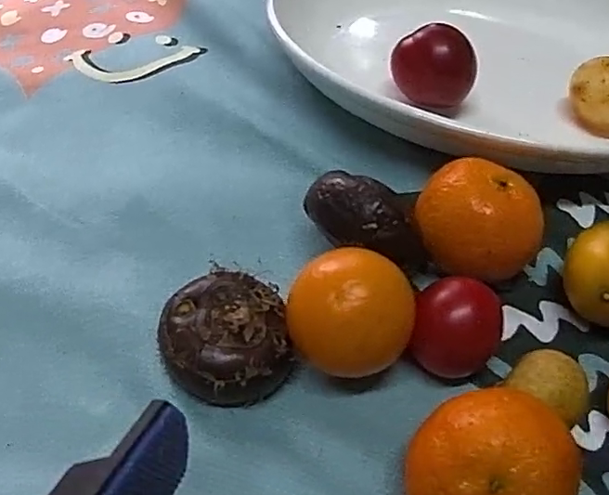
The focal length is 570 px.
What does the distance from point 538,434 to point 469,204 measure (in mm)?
83

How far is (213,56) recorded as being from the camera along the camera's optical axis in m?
0.300

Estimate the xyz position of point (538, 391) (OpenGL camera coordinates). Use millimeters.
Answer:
(64, -40, -145)

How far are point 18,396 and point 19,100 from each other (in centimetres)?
17.2

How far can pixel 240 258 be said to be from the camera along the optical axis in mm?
204

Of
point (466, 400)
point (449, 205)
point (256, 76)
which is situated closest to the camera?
point (466, 400)

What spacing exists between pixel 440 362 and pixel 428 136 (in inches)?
3.77

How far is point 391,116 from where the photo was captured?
21.5 cm

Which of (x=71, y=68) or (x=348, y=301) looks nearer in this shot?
(x=348, y=301)

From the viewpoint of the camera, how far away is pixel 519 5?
0.356 metres

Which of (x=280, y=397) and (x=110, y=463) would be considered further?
(x=280, y=397)

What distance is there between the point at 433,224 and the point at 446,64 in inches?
3.58

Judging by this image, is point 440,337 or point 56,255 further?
point 56,255

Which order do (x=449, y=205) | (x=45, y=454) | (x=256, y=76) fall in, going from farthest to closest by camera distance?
(x=256, y=76), (x=449, y=205), (x=45, y=454)

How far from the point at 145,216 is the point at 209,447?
0.097 m

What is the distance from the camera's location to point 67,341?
0.584 feet

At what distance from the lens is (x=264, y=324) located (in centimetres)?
16.4

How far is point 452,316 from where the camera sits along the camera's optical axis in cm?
16.1

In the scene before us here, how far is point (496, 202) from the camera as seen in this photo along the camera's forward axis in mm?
180

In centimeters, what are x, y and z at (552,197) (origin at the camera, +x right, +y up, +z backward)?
(10.6, 2.2, -22.8)

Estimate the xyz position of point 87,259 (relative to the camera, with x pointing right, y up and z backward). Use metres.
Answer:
(-0.081, -0.004, -0.201)

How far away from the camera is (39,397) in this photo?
164 millimetres

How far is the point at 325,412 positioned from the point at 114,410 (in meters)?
0.064
